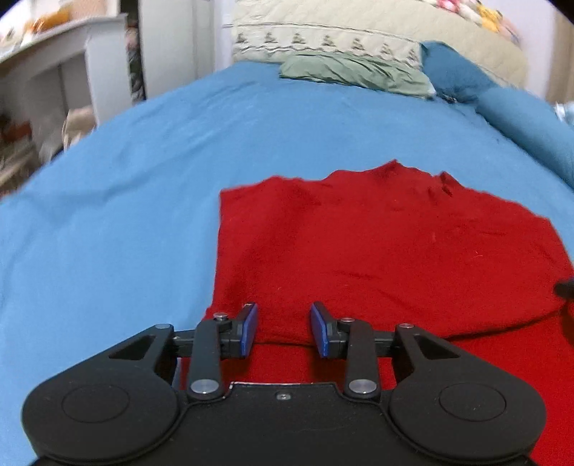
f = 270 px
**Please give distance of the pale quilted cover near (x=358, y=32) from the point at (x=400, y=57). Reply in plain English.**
In the real scene, the pale quilted cover near (x=358, y=32) and the point at (x=400, y=57) are separated by 25.0 cm, point to point.

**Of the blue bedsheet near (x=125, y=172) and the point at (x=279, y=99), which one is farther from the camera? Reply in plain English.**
Comparing how far the point at (x=279, y=99) and the blue bedsheet near (x=125, y=172) are from the camera, the farther is the point at (x=279, y=99).

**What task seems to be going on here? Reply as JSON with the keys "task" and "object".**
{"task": "folding", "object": "red cloth"}

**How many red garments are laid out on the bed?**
One

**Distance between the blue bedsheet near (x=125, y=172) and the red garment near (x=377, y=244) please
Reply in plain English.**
Taking depth into account, the blue bedsheet near (x=125, y=172) and the red garment near (x=377, y=244) are 28.2 cm apart.

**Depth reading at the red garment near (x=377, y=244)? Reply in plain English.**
The distance between the lens and the red garment near (x=377, y=244) is 19.6 cm.

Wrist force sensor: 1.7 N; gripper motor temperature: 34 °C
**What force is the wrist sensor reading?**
The wrist force sensor reads 1.7 N.

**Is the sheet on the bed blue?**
Yes, it is.

